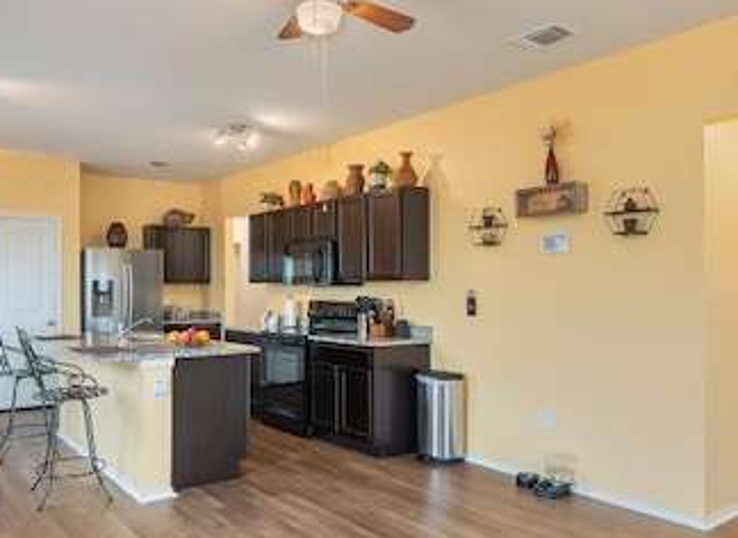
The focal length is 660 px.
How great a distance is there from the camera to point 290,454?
501cm

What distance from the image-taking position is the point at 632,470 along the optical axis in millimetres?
3997

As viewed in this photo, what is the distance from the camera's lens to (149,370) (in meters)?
3.91

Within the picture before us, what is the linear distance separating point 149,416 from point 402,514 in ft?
5.38

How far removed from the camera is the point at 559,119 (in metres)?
4.47

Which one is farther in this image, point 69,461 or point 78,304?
point 78,304

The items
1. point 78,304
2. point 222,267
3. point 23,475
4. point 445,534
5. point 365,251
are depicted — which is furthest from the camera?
point 222,267

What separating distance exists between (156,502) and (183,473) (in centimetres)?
31

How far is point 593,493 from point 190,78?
3.67 m

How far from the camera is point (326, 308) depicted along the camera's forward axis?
617 centimetres

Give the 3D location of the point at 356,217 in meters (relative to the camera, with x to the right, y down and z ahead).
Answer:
(-0.14, -0.42, 5.68)

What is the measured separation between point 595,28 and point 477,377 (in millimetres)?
2448

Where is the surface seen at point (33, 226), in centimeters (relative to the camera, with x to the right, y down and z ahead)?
(-357, -44, 665)

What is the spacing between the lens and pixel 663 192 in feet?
12.9

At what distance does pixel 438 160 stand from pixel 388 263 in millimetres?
891

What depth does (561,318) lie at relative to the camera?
4.42 m

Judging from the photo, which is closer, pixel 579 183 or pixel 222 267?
pixel 579 183

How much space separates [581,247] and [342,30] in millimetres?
2000

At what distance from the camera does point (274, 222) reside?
21.8 feet

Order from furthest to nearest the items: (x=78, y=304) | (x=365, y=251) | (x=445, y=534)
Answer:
(x=78, y=304), (x=365, y=251), (x=445, y=534)

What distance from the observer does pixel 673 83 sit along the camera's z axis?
12.8ft

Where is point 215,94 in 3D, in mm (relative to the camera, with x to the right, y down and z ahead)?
(-1108, -1221, 4635)

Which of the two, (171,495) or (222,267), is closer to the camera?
(171,495)
